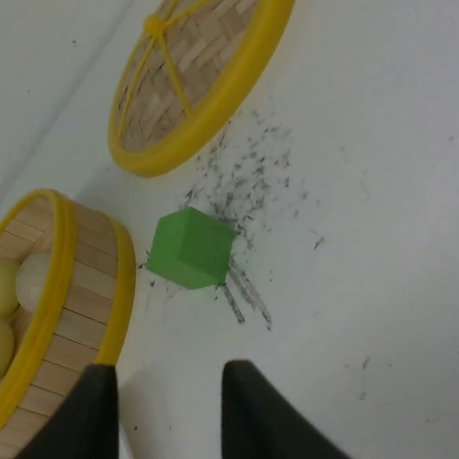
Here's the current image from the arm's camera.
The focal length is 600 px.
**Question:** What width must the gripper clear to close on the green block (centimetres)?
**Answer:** About 4.5 centimeters.

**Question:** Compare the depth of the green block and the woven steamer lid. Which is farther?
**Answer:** The woven steamer lid.

